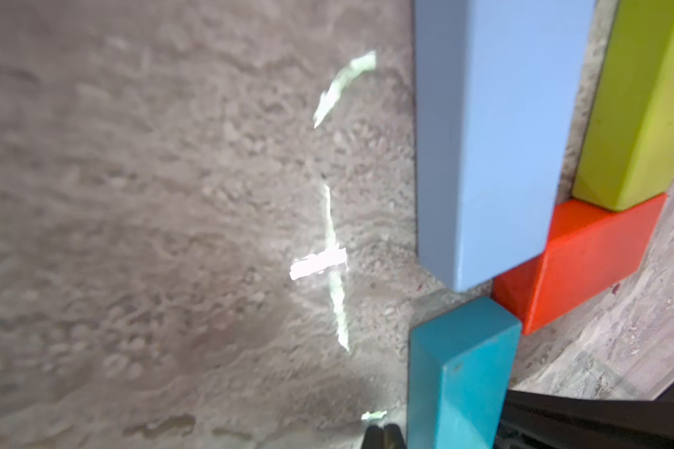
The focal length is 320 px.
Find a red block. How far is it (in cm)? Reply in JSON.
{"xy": [597, 241], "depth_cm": 9.3}
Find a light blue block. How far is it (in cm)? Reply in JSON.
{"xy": [500, 25], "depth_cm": 4.8}
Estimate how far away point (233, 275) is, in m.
0.06
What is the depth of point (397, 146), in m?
0.07
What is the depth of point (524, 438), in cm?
11.5
